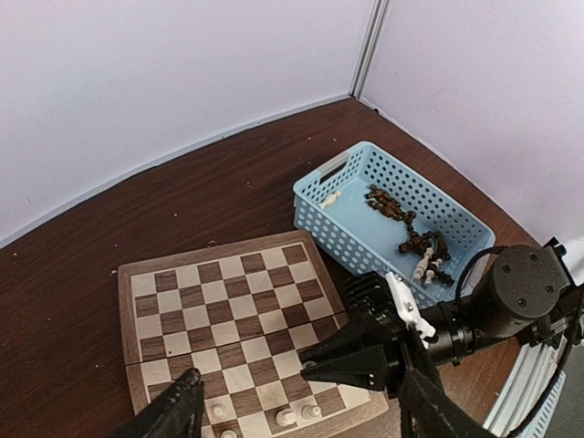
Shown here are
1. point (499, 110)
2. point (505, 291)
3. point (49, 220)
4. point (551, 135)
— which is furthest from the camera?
point (499, 110)

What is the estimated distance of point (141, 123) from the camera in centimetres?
48.8

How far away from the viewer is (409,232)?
52.8 cm

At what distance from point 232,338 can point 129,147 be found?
40.0 cm

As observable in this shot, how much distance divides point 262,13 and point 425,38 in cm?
42.6

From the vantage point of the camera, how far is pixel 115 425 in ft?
0.886

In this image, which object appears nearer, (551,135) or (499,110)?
(551,135)

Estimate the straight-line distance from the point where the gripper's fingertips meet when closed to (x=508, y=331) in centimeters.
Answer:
18.5

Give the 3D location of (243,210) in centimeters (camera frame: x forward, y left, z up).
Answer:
(50.7, 9.6, 2.9)

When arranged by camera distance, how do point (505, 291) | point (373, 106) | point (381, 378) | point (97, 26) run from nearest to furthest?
point (505, 291)
point (381, 378)
point (97, 26)
point (373, 106)

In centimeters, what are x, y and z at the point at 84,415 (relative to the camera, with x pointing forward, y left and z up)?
(26.5, 26.7, -23.2)

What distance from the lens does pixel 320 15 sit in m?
0.586

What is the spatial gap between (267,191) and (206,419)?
382 mm

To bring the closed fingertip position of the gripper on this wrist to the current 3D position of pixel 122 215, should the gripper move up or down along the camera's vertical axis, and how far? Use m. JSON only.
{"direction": "up", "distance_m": 0.073}

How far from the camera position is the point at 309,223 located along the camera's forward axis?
1.504 ft

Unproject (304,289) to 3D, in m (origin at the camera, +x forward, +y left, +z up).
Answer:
(0.406, -0.005, -0.083)

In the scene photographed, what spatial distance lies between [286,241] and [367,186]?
0.228 meters

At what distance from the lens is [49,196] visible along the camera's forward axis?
428 mm

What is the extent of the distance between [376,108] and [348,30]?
263 mm

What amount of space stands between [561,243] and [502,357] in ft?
1.380

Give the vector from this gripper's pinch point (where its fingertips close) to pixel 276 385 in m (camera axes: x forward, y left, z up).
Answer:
(0.229, 0.029, -0.128)

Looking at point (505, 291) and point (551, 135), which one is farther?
point (551, 135)

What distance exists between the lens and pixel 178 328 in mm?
343

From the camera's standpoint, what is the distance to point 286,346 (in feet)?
1.160

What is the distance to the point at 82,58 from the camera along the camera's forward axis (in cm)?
33.2

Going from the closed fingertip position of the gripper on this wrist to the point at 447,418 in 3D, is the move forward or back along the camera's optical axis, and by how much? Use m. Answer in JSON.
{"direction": "back", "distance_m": 0.032}

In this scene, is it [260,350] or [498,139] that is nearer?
[260,350]
